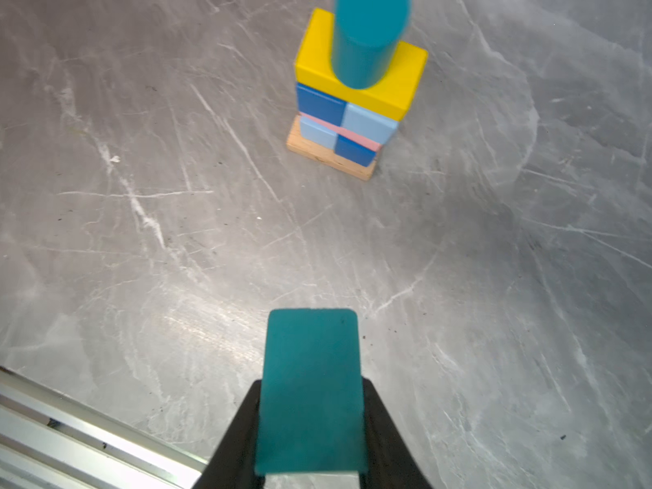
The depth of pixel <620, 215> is 0.251 m.
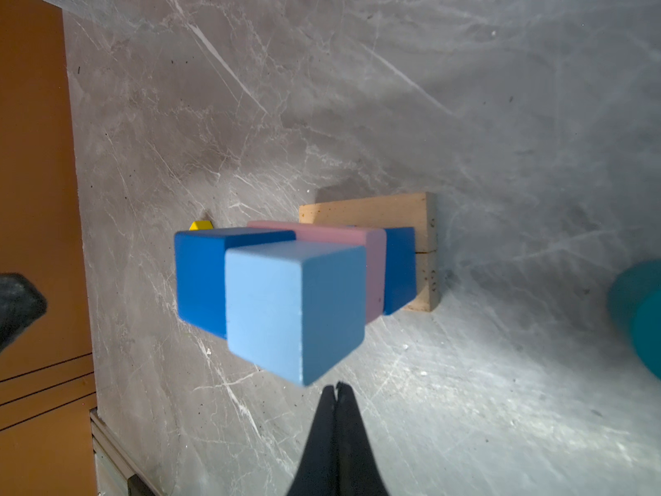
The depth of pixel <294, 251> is 0.075 m.
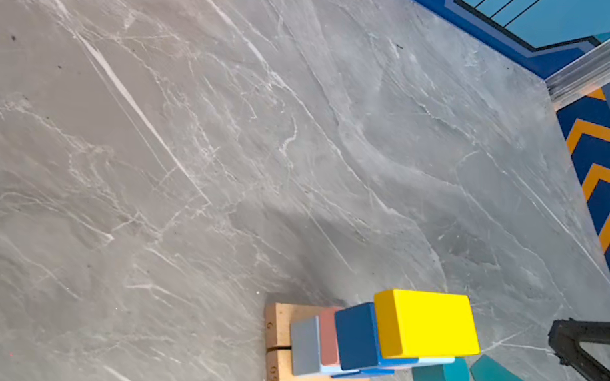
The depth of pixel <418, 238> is 0.422 m.
